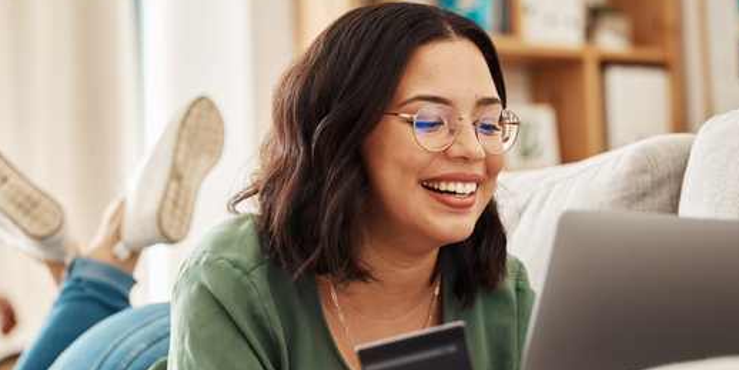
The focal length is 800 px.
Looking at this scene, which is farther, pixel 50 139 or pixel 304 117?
pixel 50 139

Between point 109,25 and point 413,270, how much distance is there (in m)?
1.87

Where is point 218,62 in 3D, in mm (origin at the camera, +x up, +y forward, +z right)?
(369, 2387, -453)

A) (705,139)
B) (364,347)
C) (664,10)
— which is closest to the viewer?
(364,347)

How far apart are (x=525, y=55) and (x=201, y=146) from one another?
4.17 ft

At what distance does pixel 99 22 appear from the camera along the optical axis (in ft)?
8.43

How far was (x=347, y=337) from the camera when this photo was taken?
1.02 m

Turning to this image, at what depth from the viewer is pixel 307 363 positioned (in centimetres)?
95

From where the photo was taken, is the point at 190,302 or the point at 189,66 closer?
the point at 190,302

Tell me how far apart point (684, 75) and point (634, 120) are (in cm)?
40

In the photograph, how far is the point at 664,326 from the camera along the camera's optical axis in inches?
22.4

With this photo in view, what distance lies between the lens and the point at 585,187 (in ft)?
4.08

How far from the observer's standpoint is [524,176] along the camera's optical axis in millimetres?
1448

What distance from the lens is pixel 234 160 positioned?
7.87ft

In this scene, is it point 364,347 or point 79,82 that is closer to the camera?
point 364,347

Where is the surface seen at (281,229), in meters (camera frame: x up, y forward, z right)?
(-0.05, 0.98, -0.11)

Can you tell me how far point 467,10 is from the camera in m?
2.47

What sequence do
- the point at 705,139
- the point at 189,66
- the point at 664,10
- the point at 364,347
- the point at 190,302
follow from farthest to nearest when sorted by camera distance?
the point at 664,10 > the point at 189,66 > the point at 705,139 > the point at 190,302 > the point at 364,347

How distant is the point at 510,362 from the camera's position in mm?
1065

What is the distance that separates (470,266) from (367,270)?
16cm

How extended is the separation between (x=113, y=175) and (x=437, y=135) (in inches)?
72.8

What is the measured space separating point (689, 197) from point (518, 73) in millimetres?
1772

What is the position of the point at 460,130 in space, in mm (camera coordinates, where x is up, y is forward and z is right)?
(64, 953, 107)
